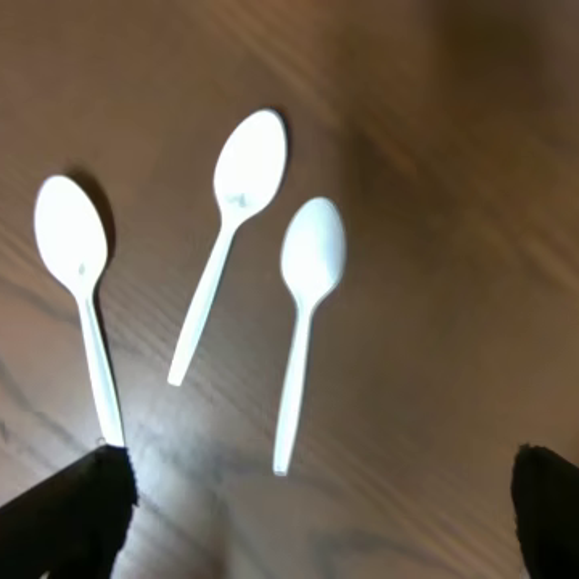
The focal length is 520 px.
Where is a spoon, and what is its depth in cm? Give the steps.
Location: (251, 163)
Opposite edges: (170, 381), (271, 112)
Apparent size = √((271 - 170)² + (381 - 112)²) = 287 px
True size ≈ 16.9 cm
Depth = focal length · true size / apparent size = 520 · 16.9 / 287 = 30.6 cm
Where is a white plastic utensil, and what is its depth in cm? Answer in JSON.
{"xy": [316, 235], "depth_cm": 31.1}
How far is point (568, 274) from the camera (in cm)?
33.0
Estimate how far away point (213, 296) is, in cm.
31.1
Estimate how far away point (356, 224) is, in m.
0.317
